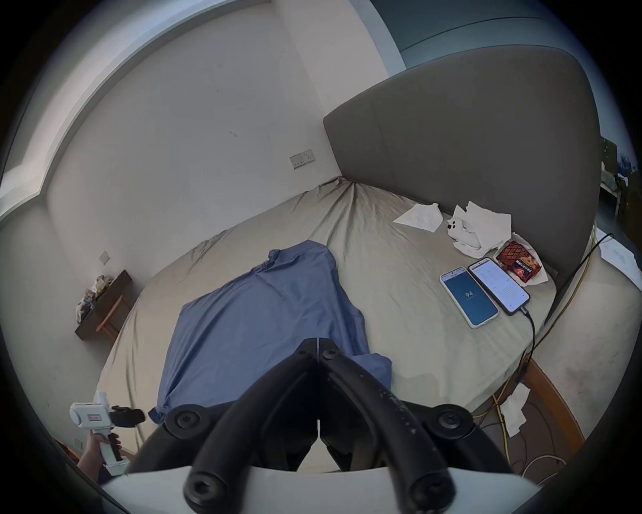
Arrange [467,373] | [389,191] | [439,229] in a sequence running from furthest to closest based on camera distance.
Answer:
[389,191]
[439,229]
[467,373]

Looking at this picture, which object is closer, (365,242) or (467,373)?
(467,373)

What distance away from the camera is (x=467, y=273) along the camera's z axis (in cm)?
35.4

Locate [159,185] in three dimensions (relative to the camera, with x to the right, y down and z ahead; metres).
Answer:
(-1.246, -0.558, 1.049)

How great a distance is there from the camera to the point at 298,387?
68mm

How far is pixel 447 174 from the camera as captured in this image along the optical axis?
45.4 centimetres

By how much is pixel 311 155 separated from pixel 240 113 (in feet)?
2.051

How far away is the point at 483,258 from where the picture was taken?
0.360m

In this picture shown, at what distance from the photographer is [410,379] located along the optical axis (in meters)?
0.250

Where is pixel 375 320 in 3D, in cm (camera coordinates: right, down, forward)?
(11.2, 13.1, 37.1)

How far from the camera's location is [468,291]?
321mm

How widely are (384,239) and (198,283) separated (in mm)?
861

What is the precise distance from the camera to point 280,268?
0.655 metres

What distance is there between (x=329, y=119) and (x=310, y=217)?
0.697 meters

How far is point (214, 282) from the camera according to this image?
0.750 meters

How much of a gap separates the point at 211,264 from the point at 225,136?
0.920m

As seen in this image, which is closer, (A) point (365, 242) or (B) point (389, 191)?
(A) point (365, 242)

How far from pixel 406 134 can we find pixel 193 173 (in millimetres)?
1387

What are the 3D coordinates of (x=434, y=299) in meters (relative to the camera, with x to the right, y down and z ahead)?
(0.240, 0.089, 0.351)

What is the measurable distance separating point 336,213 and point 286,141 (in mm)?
809

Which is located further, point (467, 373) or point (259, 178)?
point (259, 178)

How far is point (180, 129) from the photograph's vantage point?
91.9cm

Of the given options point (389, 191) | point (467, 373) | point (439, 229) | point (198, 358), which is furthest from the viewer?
point (389, 191)
